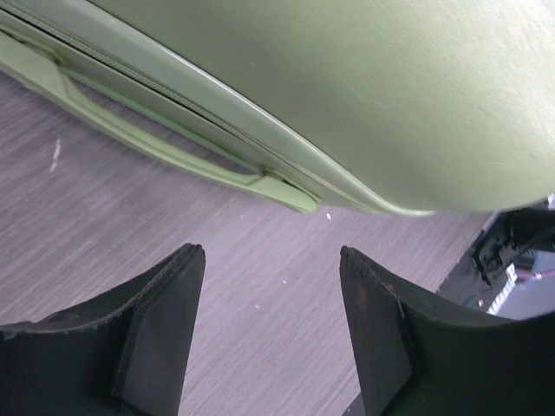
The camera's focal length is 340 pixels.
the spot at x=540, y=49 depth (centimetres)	10.4
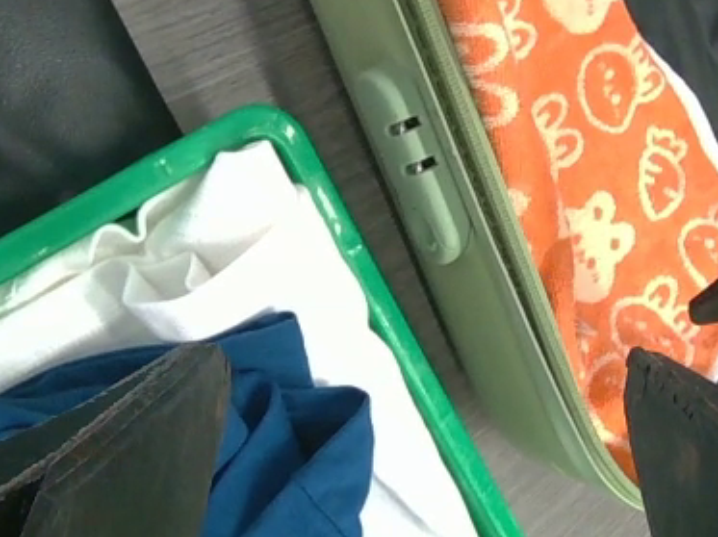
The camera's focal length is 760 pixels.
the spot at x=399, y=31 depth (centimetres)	26.3
